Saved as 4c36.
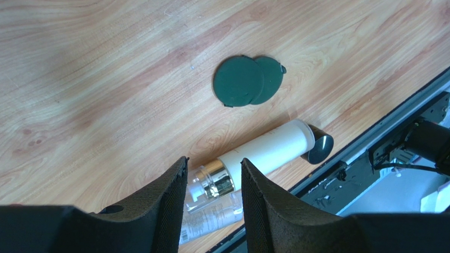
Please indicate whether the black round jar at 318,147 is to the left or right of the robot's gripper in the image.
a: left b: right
b
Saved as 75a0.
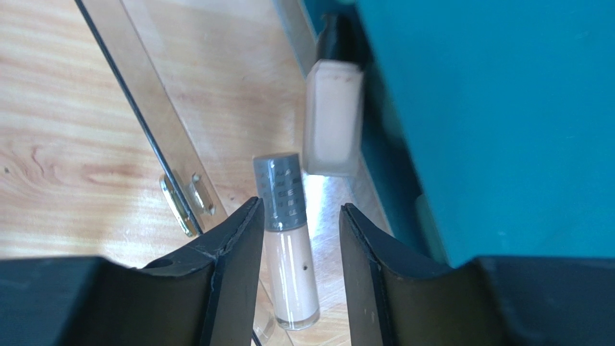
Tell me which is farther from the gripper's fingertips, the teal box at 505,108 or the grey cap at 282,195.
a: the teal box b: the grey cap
a
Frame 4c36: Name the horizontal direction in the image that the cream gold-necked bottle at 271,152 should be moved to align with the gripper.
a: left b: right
a
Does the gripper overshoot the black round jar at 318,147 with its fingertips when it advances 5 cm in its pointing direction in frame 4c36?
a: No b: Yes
a
